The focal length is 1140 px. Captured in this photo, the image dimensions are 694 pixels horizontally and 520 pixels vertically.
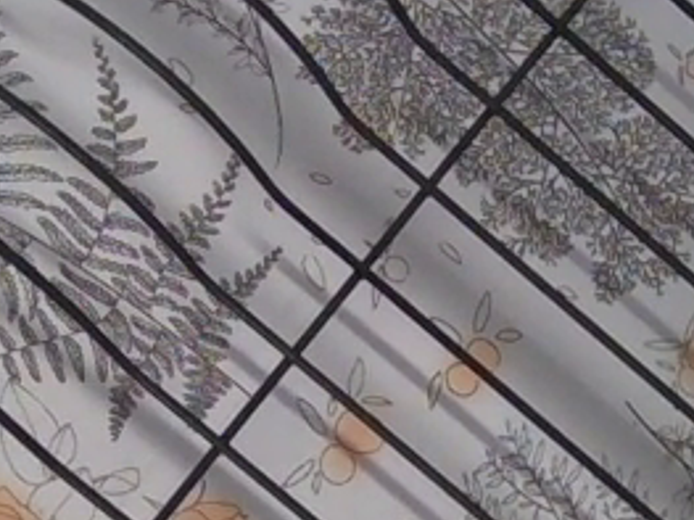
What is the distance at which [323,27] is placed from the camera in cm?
29.3

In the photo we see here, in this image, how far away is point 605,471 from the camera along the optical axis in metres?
0.29

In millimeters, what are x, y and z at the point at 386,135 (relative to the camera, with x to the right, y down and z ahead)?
(9, -31, 293)

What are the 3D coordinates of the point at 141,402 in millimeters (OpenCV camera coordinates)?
(-50, 34, 269)

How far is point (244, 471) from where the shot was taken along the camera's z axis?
10.73 inches

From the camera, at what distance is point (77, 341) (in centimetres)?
26.7

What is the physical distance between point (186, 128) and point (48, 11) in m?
0.04

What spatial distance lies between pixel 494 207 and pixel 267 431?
0.08 meters

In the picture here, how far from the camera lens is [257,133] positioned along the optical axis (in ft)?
0.94

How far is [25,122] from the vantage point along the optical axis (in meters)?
0.27

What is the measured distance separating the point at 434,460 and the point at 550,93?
10.1 cm

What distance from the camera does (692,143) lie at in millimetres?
314

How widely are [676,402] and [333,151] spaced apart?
110 mm

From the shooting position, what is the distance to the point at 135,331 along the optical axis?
271 millimetres

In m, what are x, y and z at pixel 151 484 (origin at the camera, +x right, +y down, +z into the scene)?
(-0.047, 0.054, 0.267)

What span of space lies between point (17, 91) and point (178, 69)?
0.130 ft

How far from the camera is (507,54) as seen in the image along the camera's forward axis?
0.30 metres
